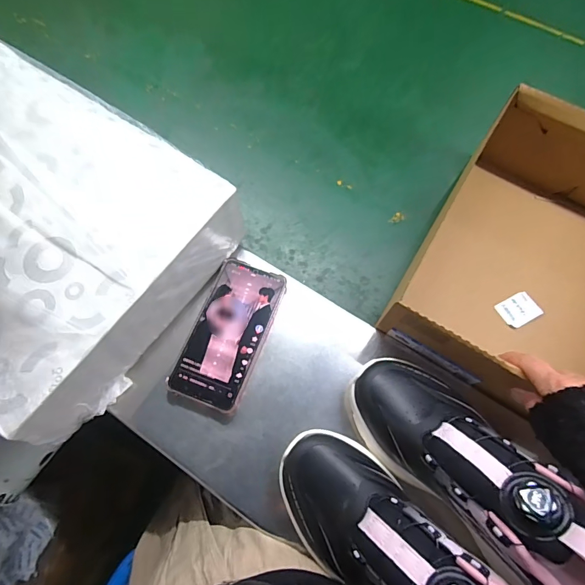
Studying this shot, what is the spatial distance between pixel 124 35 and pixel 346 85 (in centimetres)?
37.7

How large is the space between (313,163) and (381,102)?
0.497 feet

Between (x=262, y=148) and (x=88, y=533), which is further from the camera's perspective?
(x=88, y=533)

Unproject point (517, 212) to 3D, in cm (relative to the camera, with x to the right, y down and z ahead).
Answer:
(30.0, -10.6, 53.3)

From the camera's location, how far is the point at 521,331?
47.7 cm

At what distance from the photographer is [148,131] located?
439 millimetres

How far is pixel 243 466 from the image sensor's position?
0.401m

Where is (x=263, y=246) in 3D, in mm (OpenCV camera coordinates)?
(-38, -60, 524)

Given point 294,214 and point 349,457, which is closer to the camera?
point 349,457

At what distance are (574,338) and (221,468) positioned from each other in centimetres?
43.3

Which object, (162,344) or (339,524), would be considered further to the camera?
(162,344)

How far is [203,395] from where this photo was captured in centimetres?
41.1

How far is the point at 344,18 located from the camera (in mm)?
676

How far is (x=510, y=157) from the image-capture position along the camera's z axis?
0.528 m

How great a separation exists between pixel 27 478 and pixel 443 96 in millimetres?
767

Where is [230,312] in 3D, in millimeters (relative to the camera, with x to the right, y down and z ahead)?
(-70, 22, 447)

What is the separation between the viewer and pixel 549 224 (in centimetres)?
52.8

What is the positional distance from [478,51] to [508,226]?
32.4 centimetres

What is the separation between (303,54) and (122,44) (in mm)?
296

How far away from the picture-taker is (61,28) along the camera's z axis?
2.177 feet

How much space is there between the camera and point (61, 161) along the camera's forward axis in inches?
16.43

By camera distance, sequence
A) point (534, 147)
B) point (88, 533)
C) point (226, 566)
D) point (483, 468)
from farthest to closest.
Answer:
point (88, 533), point (534, 147), point (226, 566), point (483, 468)

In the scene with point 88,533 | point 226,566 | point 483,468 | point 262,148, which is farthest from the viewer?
point 88,533
